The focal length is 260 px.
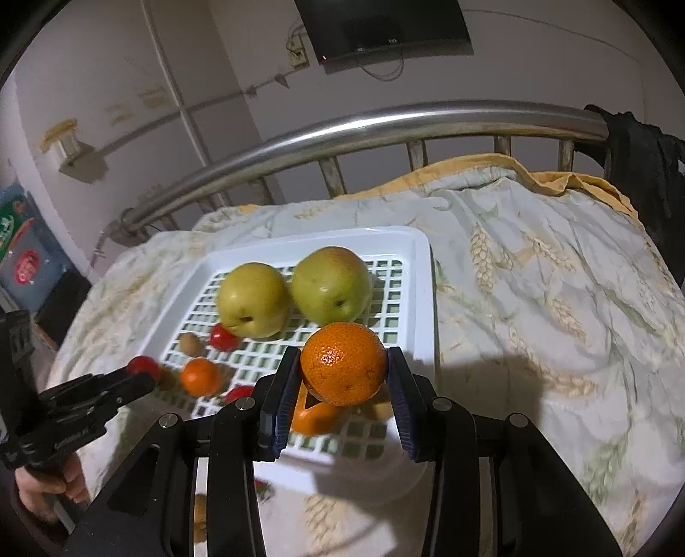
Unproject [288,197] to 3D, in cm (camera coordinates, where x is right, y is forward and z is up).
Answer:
(-33.0, 160.2, 57.0)

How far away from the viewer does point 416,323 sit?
186 mm

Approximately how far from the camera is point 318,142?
35.8 centimetres

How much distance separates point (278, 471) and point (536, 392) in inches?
7.19

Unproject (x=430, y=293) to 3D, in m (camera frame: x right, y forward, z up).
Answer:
(0.072, 0.201, -0.005)

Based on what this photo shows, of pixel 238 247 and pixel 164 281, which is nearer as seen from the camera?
pixel 238 247

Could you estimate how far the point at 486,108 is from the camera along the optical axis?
0.272 m

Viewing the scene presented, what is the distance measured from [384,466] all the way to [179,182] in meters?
0.587

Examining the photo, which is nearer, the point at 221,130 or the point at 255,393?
the point at 255,393

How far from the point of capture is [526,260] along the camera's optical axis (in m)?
0.222

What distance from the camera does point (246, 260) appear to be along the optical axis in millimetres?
344

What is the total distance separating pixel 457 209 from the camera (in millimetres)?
292

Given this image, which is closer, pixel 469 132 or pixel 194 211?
pixel 469 132

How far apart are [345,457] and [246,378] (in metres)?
0.115

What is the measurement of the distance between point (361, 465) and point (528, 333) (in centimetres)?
16.3

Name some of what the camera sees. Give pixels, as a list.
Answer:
- dark bag [634, 163]

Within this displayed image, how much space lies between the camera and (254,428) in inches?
2.83

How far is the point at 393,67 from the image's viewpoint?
0.946 metres
